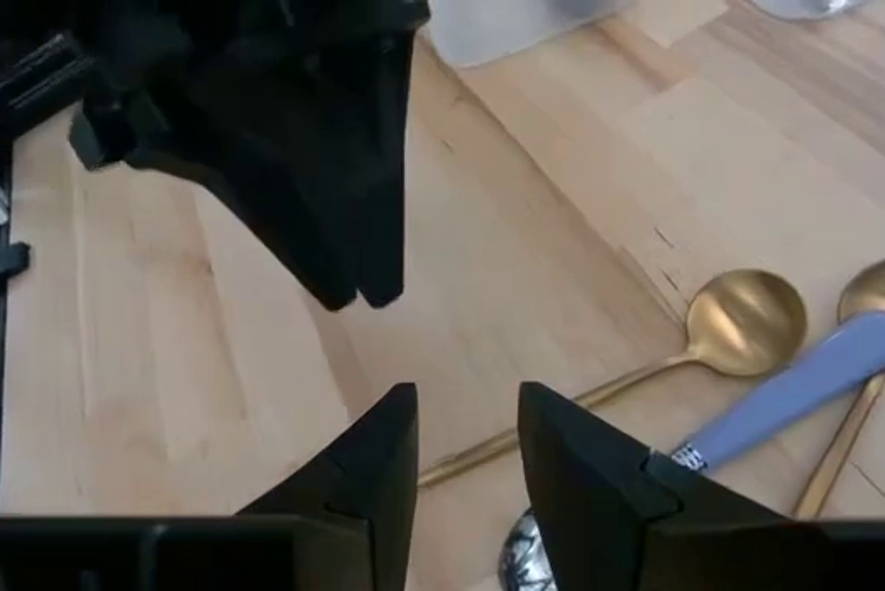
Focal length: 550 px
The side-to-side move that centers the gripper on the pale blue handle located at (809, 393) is 4.9 in right.
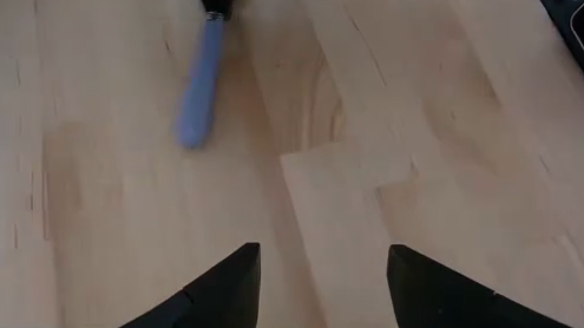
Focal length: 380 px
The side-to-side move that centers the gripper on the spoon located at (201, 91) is 2.7 in left.
